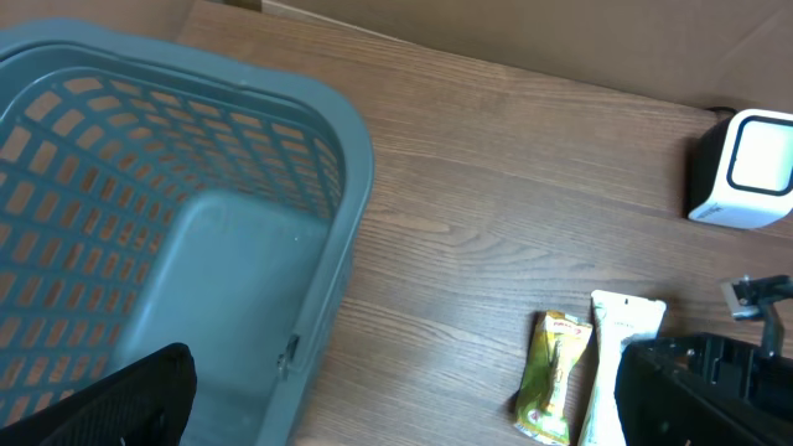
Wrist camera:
Measured sideways from the fingers, the position of the grey basket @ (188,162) is 23 centimetres to the left.
Measured along the approach axis, the fingertips are short of the grey basket by 35 centimetres.
